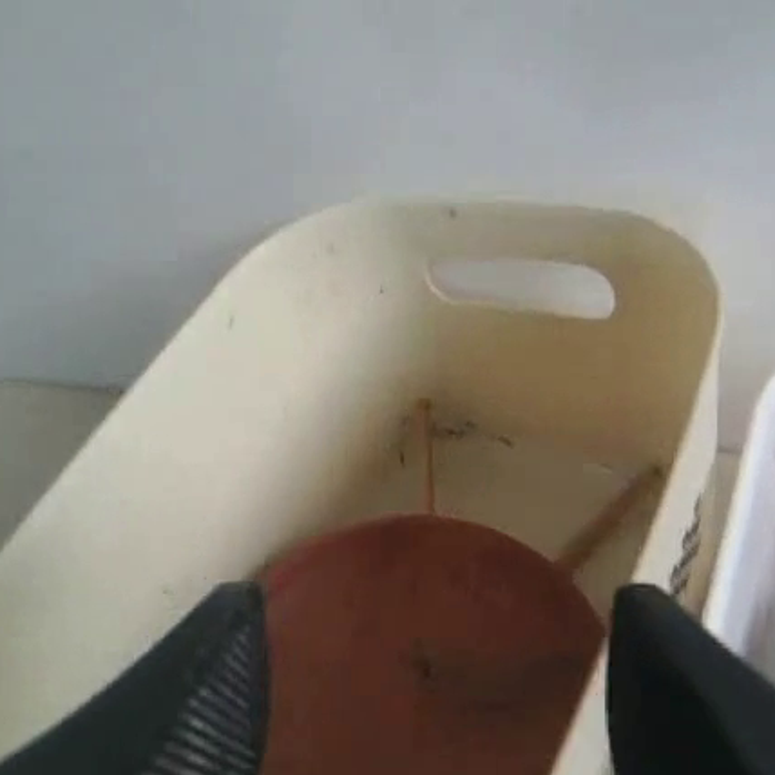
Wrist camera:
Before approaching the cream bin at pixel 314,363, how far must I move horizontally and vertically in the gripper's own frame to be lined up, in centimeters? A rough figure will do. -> left by 4, then down by 4
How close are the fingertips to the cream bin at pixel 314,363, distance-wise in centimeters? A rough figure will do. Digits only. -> 24
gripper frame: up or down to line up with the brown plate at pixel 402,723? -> down
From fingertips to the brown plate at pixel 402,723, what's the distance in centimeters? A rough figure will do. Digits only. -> 20
